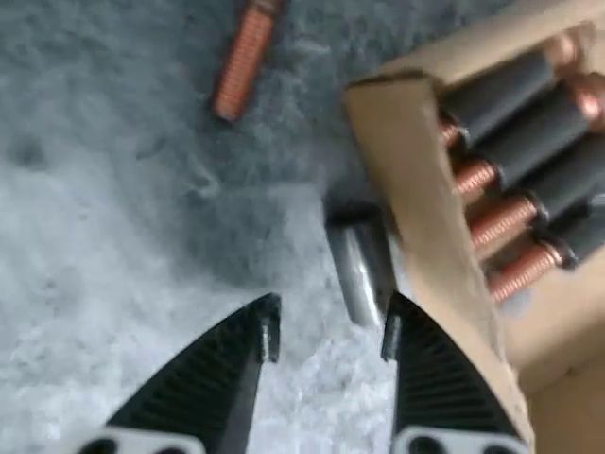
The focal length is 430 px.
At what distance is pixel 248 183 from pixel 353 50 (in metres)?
0.051

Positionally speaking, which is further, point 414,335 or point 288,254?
point 288,254

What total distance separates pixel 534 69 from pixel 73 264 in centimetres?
14.4

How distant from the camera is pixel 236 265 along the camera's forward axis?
0.130 meters

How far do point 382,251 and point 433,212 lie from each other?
29mm

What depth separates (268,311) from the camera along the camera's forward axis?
0.365ft

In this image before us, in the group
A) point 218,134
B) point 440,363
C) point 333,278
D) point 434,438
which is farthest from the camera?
point 333,278

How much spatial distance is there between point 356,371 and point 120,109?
113 millimetres

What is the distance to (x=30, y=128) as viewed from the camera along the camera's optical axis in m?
0.106

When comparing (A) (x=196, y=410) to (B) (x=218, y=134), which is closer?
(A) (x=196, y=410)

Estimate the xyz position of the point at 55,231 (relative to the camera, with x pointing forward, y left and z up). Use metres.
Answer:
(0.112, 0.067, -0.001)

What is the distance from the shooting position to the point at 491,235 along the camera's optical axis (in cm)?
14.3

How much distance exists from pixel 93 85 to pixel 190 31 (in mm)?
28

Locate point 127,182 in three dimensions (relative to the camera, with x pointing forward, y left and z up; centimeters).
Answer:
(11.5, 5.0, 1.2)

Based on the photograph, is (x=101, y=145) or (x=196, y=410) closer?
(x=196, y=410)

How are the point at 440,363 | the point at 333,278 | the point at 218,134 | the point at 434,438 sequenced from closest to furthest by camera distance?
the point at 434,438 < the point at 440,363 < the point at 218,134 < the point at 333,278

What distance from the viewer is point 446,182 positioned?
0.305 feet

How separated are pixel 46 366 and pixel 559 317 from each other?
184 mm

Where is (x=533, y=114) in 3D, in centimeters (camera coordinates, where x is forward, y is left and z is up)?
(13.6, -7.0, 3.6)

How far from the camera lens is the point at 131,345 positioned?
124 mm

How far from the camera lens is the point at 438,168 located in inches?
3.64

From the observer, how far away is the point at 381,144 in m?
0.118

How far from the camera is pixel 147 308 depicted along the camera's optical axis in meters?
0.124
